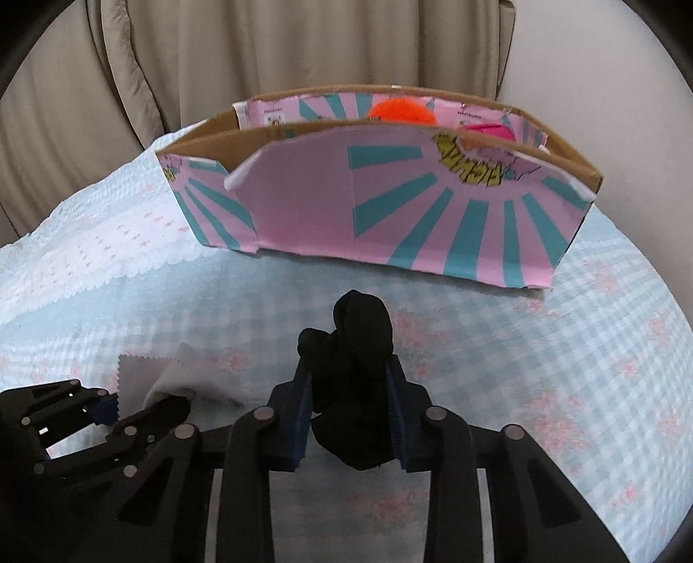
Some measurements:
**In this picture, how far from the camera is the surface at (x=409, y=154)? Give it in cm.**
Around 11.8 cm.

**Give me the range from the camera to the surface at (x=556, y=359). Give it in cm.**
It's 12.5 cm away.

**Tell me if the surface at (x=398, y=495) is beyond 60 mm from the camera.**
yes

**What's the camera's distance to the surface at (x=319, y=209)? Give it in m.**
0.158 m.

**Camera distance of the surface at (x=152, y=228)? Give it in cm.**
It's roughly 26.1 cm from the lens.

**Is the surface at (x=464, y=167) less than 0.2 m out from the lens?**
yes

